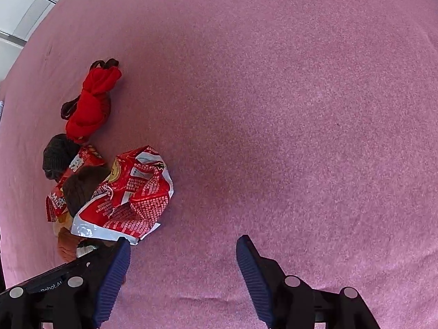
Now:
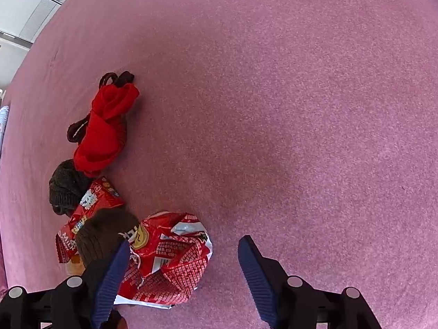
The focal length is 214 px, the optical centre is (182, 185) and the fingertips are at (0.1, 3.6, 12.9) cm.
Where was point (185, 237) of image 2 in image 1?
[147, 165]
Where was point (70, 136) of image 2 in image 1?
[63, 113]
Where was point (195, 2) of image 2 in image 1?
out of view
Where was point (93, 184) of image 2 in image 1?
[81, 150]
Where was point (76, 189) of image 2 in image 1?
[66, 154]
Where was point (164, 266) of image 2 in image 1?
[131, 198]
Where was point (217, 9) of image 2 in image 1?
[188, 4]
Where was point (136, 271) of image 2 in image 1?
[109, 204]
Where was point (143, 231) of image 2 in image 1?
[116, 166]
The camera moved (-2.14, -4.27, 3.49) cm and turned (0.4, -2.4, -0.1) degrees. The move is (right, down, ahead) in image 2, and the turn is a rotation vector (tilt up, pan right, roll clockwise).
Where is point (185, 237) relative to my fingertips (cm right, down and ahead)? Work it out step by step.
In image 1: (147, 165)
Lens distortion: small
Without the rotation = (147, 165) rotated by (-0.4, 2.4, 0.1) degrees = (156, 167)
Shift in y = 167 − 237 = -70 px
Pixels from centre = 167 − 185 = -18 px
Depth = (focal length × move down − pixels from centre × move ahead) / shift = (214 × (-4.27) − (-18) × 3.49) / (-70) = (-913.78 − (-62.82)) / (-70) = -850.96 / (-70) = 12.2 cm
Right of the camera = (x − centre x) × depth / focal length = (185 − 182) × 12.2 / 214 = 0.2 cm
Down from the camera = (y − centre y) × depth / focal length = (237 − 185) × 12.2 / 214 = 3.0 cm
Offset = (right, down, depth) − fingertips = (0.2, 3.0, 12.2) − (0.1, 3.6, 12.9) = (0.1, -0.6, -0.7) cm
Between the fingers? yes
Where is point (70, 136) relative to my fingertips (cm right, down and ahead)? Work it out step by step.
In image 1: (63, 113)
Lens distortion: too large to triangulate
Depth ≈ 22.9 cm
Right of the camera ≈ -13.6 cm
Down from the camera ≈ -6.0 cm
Offset = (right, down, depth) − fingertips = (-13.6, -6.0, 22.9) − (0.1, 3.6, 12.9) = (-13.7, -9.6, 10.0) cm
Between the fingers? no
